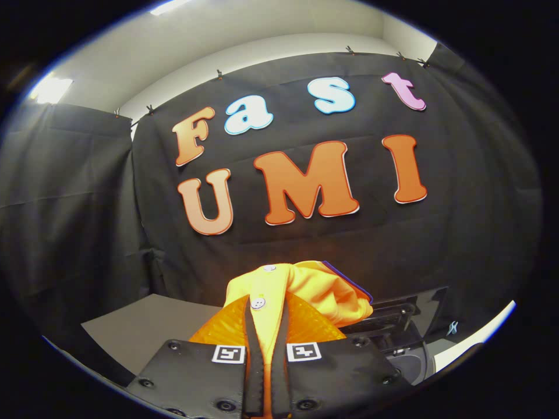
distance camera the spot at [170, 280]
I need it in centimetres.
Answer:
About 89.1 cm from the camera.
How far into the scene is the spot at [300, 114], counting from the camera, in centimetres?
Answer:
Maybe 73.0 cm.
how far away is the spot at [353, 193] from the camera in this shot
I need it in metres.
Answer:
I'd say 0.699 m.
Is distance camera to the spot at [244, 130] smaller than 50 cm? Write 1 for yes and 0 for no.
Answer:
0
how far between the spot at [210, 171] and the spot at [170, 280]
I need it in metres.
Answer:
They're about 0.763 m apart.
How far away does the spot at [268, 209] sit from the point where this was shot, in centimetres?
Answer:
Its depth is about 77.4 cm.
